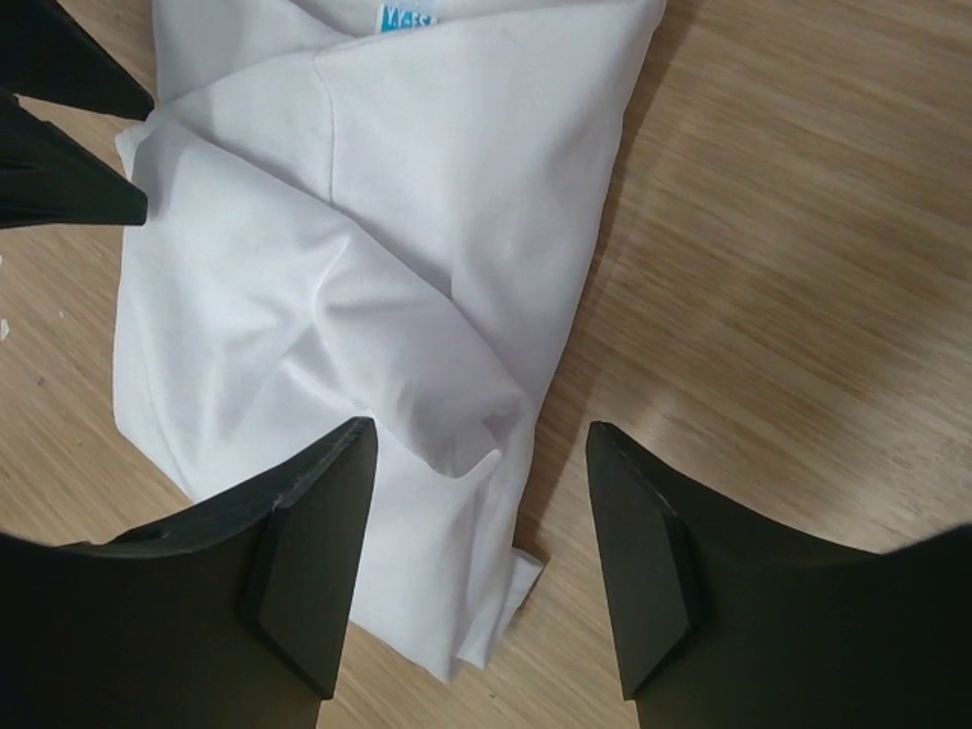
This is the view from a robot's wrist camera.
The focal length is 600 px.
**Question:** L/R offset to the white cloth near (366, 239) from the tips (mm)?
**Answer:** left by 38 mm

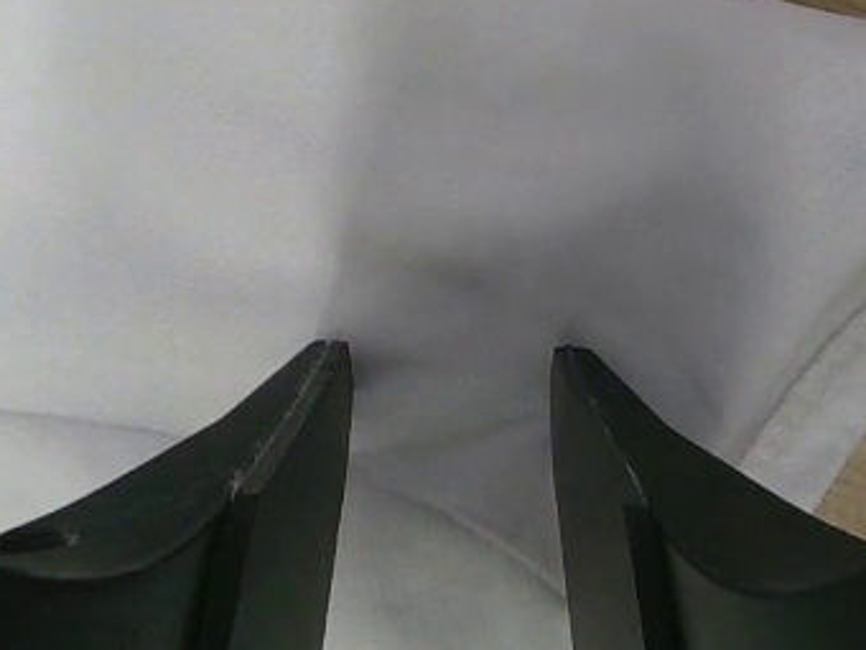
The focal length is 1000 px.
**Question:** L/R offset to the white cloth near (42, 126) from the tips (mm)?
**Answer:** left by 63 mm

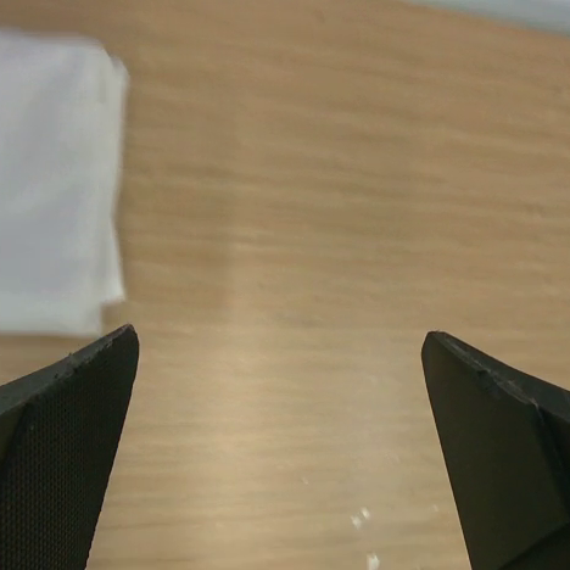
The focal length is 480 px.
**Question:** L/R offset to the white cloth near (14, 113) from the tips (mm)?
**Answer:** left by 177 mm

